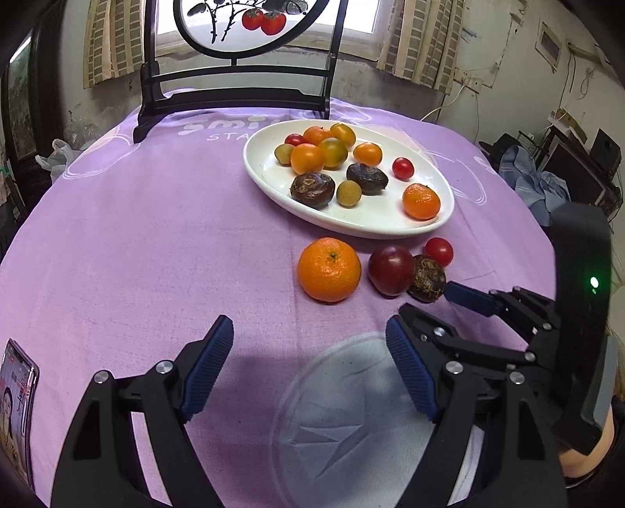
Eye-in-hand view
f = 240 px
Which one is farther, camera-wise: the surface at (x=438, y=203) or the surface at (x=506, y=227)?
the surface at (x=506, y=227)

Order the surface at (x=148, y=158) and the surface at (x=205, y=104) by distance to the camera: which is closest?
the surface at (x=148, y=158)

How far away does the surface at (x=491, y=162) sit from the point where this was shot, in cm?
89.3 centimetres

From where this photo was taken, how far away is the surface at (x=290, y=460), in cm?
10.3 centimetres

